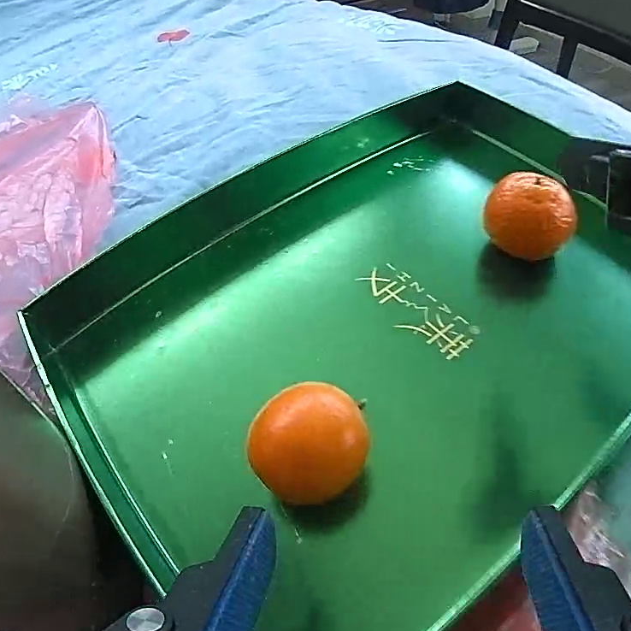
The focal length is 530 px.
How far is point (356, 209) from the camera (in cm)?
27.7
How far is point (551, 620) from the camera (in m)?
0.09
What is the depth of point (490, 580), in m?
0.14
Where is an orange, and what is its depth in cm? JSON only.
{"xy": [307, 440], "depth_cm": 16.5}
